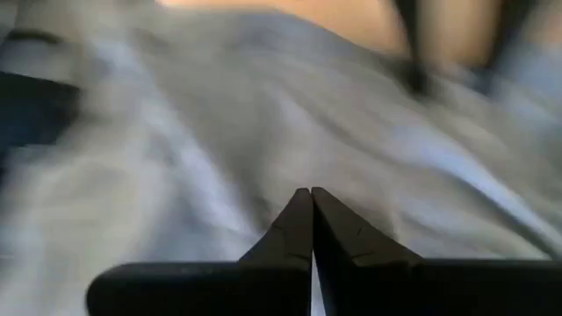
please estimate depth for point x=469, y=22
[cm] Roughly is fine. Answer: Seen from the camera, point x=469, y=22 lies at a depth of 16 centimetres.
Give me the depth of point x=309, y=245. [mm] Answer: In this image, the depth of point x=309, y=245 is roughly 64 millimetres.
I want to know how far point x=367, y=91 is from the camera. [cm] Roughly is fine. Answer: The depth of point x=367, y=91 is 15 centimetres.
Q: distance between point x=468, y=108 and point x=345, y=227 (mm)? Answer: The direct distance between point x=468, y=108 and point x=345, y=227 works out to 118 millimetres.
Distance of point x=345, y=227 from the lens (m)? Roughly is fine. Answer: Point x=345, y=227 sits 0.07 metres from the camera.
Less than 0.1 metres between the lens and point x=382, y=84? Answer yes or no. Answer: no
